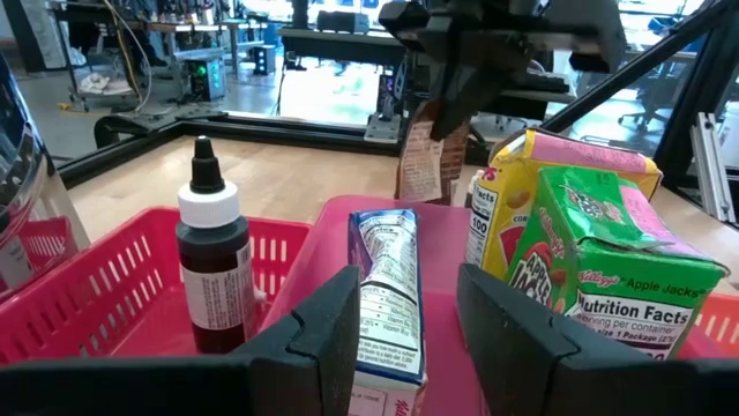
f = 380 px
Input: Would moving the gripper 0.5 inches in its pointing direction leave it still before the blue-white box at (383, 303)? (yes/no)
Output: yes
